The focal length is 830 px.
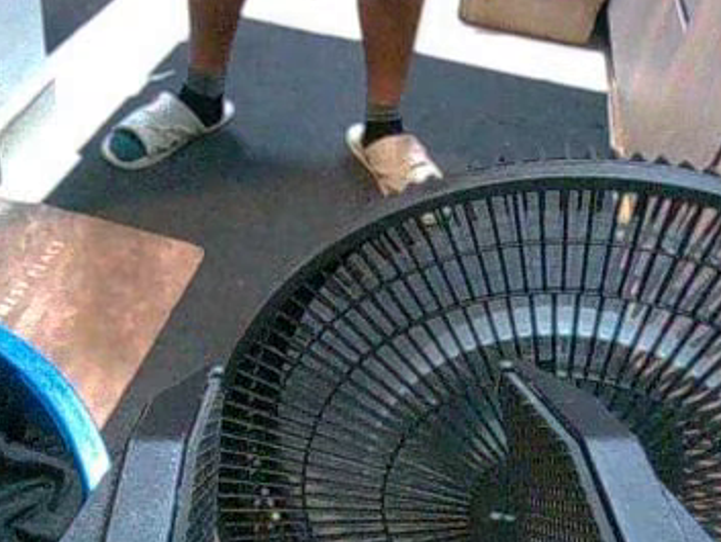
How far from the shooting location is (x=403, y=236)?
35.7cm

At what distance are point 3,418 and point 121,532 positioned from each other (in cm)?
28.6

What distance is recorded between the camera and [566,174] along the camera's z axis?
0.332m

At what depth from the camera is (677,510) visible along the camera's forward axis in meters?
0.084

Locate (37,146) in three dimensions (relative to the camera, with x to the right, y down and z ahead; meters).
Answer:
(-0.533, -0.205, 1.318)

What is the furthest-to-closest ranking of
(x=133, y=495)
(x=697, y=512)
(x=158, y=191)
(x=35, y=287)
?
(x=158, y=191) → (x=35, y=287) → (x=697, y=512) → (x=133, y=495)

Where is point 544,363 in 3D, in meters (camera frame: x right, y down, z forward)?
(0.080, 0.041, 0.378)

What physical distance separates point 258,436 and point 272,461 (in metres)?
0.017

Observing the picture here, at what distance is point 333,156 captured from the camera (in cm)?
143.2

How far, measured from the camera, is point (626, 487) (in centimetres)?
8.5

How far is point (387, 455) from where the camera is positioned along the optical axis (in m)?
0.409

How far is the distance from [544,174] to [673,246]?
62 mm

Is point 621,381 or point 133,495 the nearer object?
point 133,495

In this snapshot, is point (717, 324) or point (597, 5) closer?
point (717, 324)

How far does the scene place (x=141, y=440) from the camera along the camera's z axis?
8.5cm

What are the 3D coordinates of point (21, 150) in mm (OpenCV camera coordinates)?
(-549, -194, 1289)

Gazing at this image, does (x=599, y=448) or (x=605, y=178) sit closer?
(x=599, y=448)

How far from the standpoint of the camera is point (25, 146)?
1302mm

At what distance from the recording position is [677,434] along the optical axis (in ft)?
1.276

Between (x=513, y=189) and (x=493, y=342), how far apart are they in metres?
0.075

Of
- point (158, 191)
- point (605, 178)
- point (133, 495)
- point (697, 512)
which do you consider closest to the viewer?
point (133, 495)

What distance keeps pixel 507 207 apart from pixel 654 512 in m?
0.268

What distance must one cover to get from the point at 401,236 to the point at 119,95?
1243 millimetres
